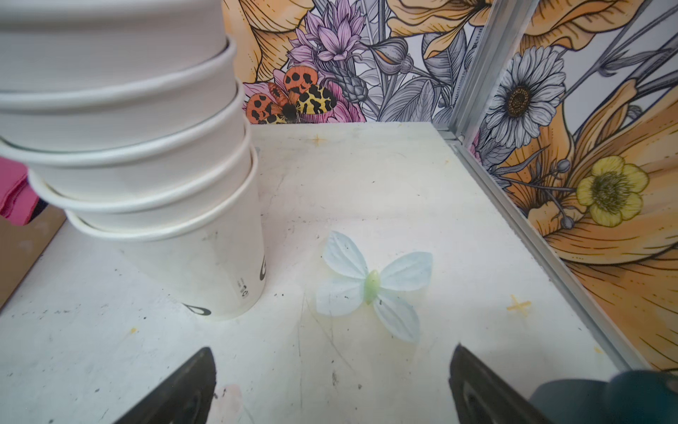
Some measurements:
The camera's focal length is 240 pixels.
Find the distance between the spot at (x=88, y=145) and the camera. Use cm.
About 7.5 cm.
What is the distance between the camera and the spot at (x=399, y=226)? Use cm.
About 25.5 cm.
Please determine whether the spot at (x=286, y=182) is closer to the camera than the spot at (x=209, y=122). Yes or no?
No.
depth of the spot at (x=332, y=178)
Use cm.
About 30.2 cm.
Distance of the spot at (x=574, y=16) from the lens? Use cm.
About 27.2 cm.
